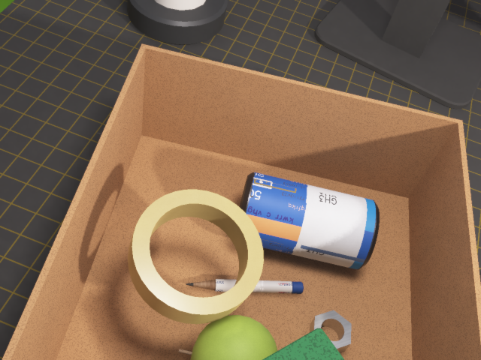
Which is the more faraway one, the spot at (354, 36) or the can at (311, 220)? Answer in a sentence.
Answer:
I think the spot at (354, 36).
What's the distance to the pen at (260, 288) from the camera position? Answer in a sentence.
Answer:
The depth is 0.51m.
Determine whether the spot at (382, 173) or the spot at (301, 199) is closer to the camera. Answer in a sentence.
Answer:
The spot at (301, 199) is nearer the lens.
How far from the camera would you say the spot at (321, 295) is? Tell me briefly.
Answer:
About 0.53m from the camera.
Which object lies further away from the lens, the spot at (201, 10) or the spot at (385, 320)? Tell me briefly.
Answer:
the spot at (201, 10)
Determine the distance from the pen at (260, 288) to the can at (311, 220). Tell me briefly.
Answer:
approx 0.08m
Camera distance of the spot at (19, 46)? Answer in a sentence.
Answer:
It's roughly 0.67m from the lens.
